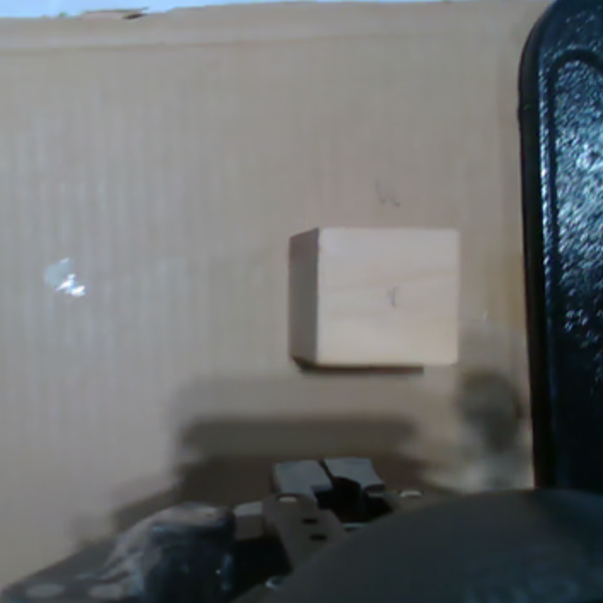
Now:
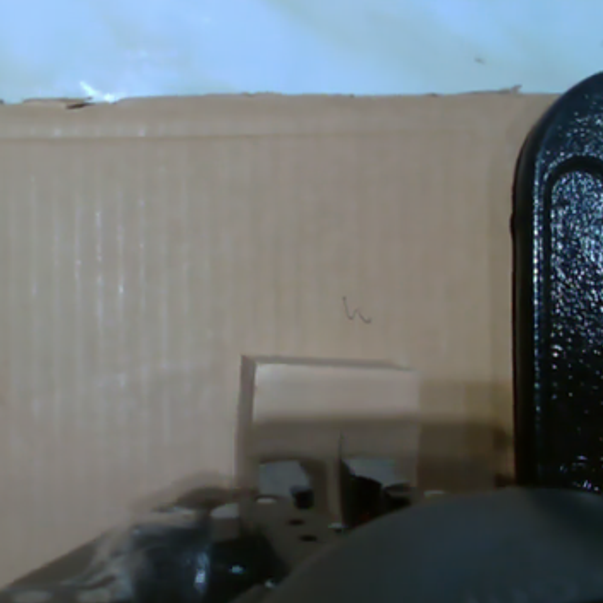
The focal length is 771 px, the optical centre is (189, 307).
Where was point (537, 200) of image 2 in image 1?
[542, 89]
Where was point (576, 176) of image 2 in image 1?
[573, 67]
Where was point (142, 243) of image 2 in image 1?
[195, 140]
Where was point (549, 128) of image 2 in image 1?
[550, 25]
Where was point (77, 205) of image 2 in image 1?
[135, 107]
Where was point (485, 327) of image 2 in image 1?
[499, 205]
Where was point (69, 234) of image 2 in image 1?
[129, 134]
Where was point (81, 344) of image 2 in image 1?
[144, 232]
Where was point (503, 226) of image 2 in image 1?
[510, 116]
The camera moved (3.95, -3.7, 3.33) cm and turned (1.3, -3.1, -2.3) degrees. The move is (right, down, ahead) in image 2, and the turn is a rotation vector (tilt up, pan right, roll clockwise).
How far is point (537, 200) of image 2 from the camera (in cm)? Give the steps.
In image 1: (542, 89)
Lens distortion: small
With the camera's turn undone = (542, 89) rotated by (-1.3, 3.1, 2.3) degrees = (600, 118)
Disparity in y = 118 - 200 = -82 px
Pixels from centre = 118 - 307 = -189 px
Depth = (focal length * move down - pixels from centre * move ahead) / disparity = (771 * (-3.7) - (-189) * 3.33) / (-82) = (-2852.7 - (-629.37)) / (-82) = -2223.33 / (-82) = 27.1 cm
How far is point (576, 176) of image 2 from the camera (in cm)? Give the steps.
In image 1: (573, 67)
Lens distortion: small
With the camera's turn undone = (573, 67) rotated by (-1.3, 3.1, 2.3) degrees = (633, 96)
Disparity in y = 96 - 176 = -80 px
Pixels from centre = 96 - 307 = -211 px
Depth = (focal length * move down - pixels from centre * move ahead) / disparity = (771 * (-3.7) - (-211) * 3.33) / (-80) = (-2852.7 - (-702.63)) / (-80) = -2150.07 / (-80) = 26.9 cm
